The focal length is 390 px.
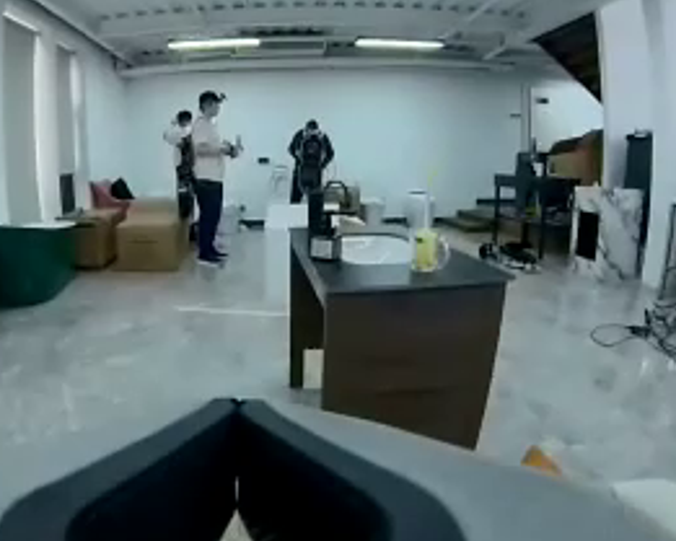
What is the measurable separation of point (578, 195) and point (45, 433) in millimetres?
4322

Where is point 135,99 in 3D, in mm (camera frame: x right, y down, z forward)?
(-2615, -2248, 4380)

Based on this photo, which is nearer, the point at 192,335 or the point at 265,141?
the point at 192,335

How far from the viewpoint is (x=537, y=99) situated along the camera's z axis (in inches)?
209.65

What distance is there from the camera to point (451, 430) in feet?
3.585

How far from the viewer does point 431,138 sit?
17.172ft

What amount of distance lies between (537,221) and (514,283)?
4.377ft

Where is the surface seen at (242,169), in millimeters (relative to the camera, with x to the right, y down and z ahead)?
(-1220, -1306, 4855)

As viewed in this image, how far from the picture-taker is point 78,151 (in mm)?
3871

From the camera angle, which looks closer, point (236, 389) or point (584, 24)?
point (236, 389)

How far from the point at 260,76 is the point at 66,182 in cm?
276.8

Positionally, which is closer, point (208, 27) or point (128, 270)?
point (128, 270)

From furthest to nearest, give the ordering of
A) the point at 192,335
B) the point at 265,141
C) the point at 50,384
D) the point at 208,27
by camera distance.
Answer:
the point at 265,141 > the point at 208,27 > the point at 192,335 > the point at 50,384

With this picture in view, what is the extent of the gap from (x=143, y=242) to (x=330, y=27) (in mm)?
3421

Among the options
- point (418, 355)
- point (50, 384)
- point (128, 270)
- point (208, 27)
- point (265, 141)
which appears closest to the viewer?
point (418, 355)

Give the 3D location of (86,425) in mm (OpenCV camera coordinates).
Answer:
(-957, 659, 1329)

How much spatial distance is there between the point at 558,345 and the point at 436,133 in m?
3.723

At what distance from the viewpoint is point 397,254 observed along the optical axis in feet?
3.824

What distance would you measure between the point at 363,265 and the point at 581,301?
8.604ft

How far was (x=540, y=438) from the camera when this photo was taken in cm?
150.3

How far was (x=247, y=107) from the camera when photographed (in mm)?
4625

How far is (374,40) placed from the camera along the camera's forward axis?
4.414 metres

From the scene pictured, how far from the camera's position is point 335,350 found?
3.122 feet
